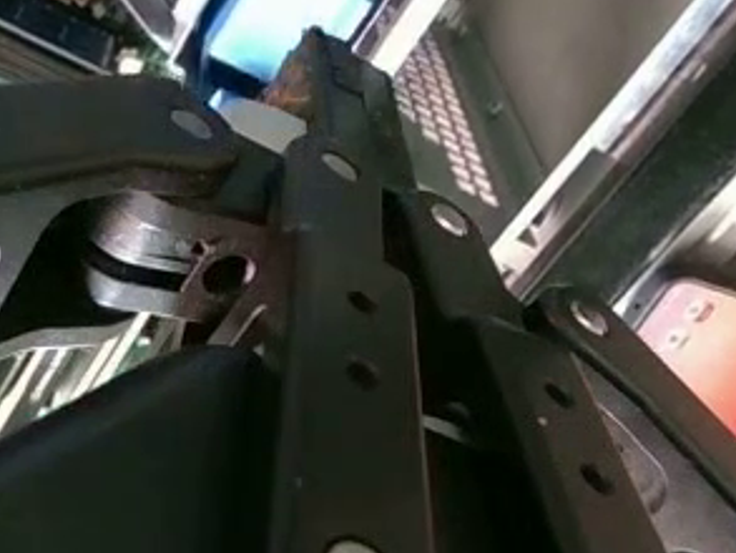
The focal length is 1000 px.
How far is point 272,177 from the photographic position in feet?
0.394

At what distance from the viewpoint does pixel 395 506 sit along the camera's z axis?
75 mm

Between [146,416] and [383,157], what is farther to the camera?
[383,157]

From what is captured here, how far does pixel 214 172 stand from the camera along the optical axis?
110mm

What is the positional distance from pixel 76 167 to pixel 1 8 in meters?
0.227

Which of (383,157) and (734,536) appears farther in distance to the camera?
(383,157)

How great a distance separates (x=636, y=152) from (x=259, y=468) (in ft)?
0.444

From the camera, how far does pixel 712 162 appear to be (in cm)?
19.1

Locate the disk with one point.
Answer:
(285,18)

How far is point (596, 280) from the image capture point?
8.08 inches

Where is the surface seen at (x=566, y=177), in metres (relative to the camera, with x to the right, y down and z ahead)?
(0.038, -0.020, 0.198)

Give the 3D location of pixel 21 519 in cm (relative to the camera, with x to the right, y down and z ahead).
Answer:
(-2.3, 1.6, 6.5)

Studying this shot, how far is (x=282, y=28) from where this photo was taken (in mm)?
185

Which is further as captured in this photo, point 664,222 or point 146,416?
point 664,222

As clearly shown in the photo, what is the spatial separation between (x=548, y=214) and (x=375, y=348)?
0.395 ft

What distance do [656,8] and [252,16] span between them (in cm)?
10.2

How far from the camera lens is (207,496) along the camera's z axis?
7.5 centimetres

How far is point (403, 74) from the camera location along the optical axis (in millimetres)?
282
